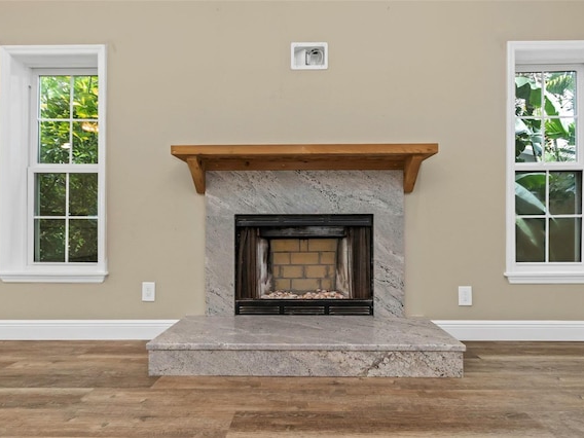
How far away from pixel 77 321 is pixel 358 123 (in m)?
2.27

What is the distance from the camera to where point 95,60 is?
312 cm

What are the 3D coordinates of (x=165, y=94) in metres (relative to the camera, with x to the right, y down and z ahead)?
(-0.84, -0.83, 3.04)

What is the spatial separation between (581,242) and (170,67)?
3.02 meters

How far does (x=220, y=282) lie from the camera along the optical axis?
9.87ft

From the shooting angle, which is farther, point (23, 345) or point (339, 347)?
point (23, 345)

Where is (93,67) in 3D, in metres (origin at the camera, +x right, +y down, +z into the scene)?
(-1.38, -1.06, 3.19)

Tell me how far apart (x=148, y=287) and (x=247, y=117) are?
51.2 inches

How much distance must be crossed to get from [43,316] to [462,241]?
2.82 meters

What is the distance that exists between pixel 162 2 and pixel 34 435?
262 cm

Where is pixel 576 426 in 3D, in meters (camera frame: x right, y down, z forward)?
(1.07, 0.78, 1.68)

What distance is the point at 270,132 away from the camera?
300cm

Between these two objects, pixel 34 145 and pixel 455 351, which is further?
pixel 34 145

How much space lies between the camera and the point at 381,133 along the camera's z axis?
117 inches

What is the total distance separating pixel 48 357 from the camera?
2.64 meters

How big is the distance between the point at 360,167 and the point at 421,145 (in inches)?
18.5

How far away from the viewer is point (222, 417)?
1.78 m

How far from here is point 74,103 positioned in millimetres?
3239

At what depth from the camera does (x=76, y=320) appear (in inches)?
120

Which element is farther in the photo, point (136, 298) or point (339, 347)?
point (136, 298)

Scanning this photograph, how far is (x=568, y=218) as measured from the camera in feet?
10.1
